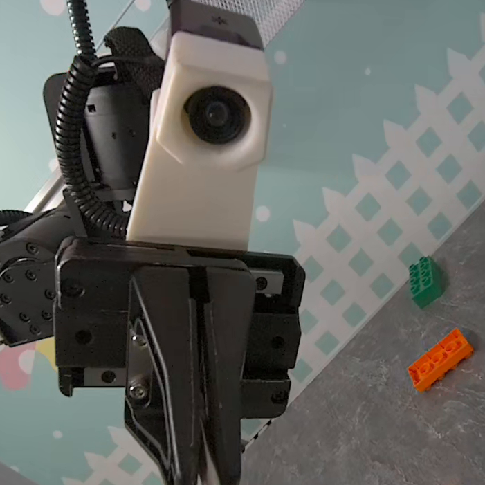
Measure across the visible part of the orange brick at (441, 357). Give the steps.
Real size ≈ 6.3 cm
Edges: (412, 381), (465, 339)
Size in pixels = sqrt((465 - 412)^2 + (381 - 339)^2) = 68 px
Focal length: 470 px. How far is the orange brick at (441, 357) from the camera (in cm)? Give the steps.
Depth = focal length * real size / size in pixels = 470 * 6.3 / 68 = 43.5 cm
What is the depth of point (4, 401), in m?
0.71
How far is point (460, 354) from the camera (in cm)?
44.0
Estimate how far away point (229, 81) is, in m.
0.14
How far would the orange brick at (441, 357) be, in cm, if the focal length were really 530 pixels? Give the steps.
Depth = focal length * real size / size in pixels = 530 * 6.3 / 68 = 49.1 cm
